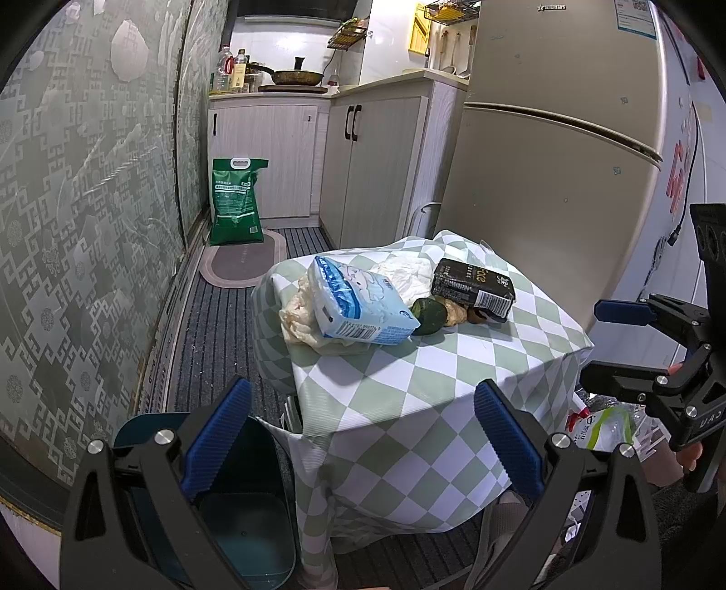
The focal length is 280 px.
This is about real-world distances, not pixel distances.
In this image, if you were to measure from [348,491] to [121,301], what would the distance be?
0.526 meters

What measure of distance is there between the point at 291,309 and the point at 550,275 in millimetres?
364

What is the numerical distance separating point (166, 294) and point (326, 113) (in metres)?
1.069

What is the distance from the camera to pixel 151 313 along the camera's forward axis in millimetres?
544

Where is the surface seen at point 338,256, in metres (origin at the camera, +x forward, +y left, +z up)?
(0.284, 0.023, 0.046)

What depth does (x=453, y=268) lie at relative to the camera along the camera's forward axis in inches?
9.25

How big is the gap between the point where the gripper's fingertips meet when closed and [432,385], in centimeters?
5.8

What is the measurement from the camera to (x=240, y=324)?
0.811 metres

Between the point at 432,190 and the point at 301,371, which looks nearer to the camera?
the point at 301,371

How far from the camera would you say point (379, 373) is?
173mm

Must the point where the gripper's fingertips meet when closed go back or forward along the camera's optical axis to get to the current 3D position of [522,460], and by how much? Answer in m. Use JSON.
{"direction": "back", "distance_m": 0.065}

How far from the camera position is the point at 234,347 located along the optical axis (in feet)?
2.402

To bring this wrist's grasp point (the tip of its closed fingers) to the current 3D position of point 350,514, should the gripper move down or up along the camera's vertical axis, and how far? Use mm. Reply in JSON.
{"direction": "down", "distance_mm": 134}

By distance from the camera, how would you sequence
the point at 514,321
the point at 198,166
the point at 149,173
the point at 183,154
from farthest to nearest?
the point at 198,166 → the point at 183,154 → the point at 149,173 → the point at 514,321

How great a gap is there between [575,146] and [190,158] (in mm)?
1300

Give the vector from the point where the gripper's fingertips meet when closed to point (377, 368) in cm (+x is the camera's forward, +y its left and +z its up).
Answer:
(4.7, -1.1, -0.9)

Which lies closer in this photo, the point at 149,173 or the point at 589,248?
the point at 589,248

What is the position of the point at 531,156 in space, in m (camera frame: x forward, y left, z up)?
(0.327, -0.263, 0.222)

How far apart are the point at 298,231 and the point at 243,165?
1.525 feet

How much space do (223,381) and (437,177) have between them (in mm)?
719

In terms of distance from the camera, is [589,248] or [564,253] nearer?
[589,248]

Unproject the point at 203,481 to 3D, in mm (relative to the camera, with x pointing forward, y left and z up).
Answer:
(60, 46, -54)

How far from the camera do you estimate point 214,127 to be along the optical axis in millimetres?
981

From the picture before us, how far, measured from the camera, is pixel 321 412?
0.139 m

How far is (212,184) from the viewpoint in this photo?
108.5 cm

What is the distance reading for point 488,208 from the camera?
0.450 m

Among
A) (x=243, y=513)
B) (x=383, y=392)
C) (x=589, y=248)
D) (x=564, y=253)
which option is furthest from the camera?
(x=243, y=513)
